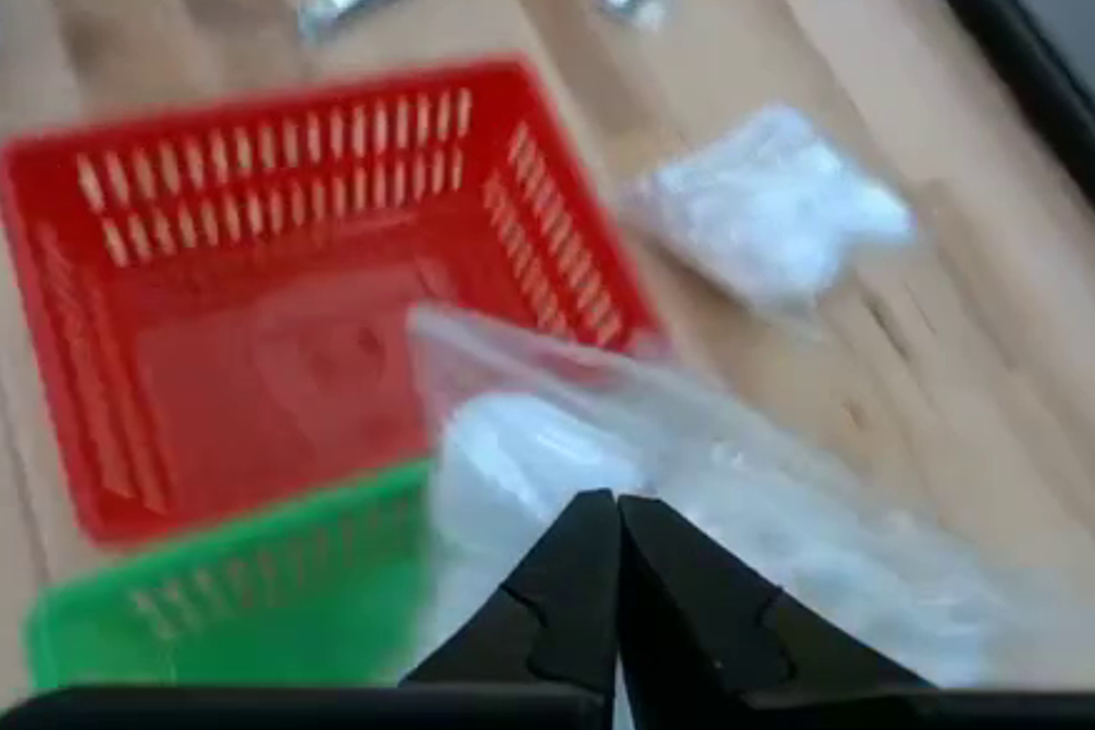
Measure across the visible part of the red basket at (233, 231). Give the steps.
Physical span ≈ 15.0 cm
Edge pixels: (38, 351), (600, 211)
Apparent span = √((600 − 38)² + (351 − 211)²) = 579 px
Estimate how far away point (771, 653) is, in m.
0.063
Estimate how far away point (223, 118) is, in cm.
22.4
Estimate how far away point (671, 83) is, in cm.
34.6
